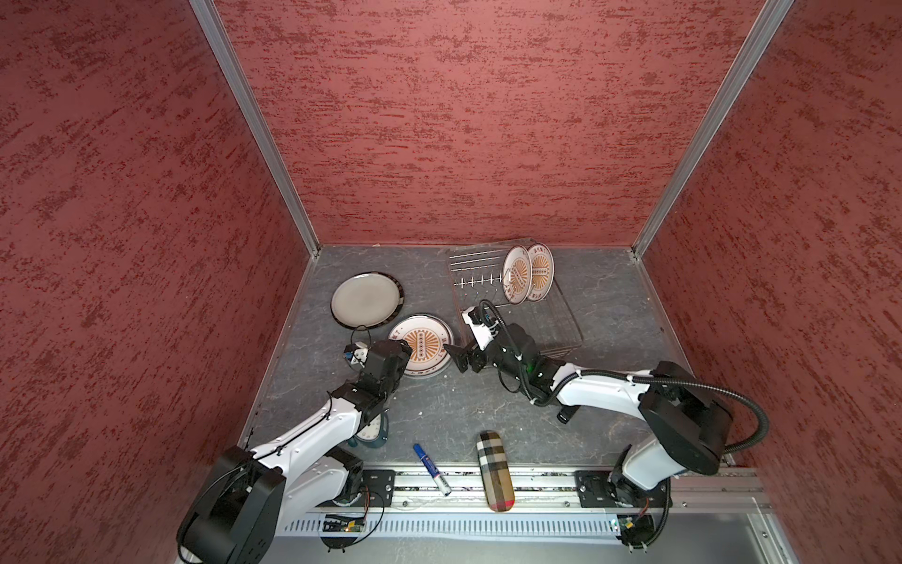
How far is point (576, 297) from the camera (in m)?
1.114
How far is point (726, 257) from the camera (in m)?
0.879
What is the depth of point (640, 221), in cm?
120.5
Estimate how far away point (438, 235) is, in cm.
125.5
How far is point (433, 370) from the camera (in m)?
0.906
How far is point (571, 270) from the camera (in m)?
1.196
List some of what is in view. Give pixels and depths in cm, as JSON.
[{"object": "dark rimmed cream plate", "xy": [363, 301], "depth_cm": 105.6}, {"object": "white grey line plate", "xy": [369, 300], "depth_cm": 105.7}]
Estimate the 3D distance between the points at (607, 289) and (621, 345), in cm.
21.3
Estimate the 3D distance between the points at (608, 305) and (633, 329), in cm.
10.8
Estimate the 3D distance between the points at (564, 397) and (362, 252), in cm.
88.5
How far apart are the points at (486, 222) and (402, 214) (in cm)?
29.5
